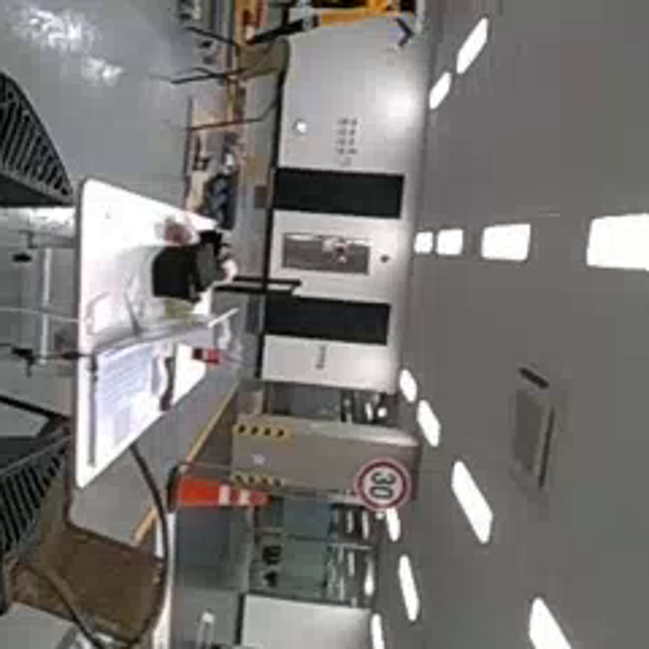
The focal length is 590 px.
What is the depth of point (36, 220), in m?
2.384
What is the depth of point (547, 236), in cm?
410.1
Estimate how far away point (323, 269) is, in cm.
892.5
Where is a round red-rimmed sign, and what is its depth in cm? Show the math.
Location: (385, 477)
Edge pixels: (355, 485), (409, 485)
Apparent span = 409 − 355 = 54 px
Real span ≈ 47.1 cm
Distance = focal length × real span / apparent span = 590 × 47.1 / 54 = 514.6 cm
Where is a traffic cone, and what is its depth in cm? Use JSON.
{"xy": [201, 493], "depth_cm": 487.5}
